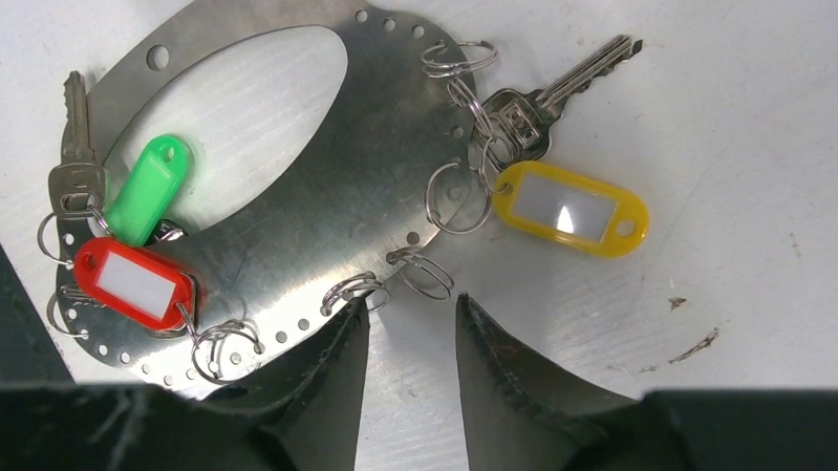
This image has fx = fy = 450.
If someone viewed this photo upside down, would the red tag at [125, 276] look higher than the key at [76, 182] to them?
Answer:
yes
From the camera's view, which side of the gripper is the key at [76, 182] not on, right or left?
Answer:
right
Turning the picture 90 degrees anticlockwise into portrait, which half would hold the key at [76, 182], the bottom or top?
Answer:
bottom
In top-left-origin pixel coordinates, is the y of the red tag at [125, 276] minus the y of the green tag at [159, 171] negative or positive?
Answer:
positive
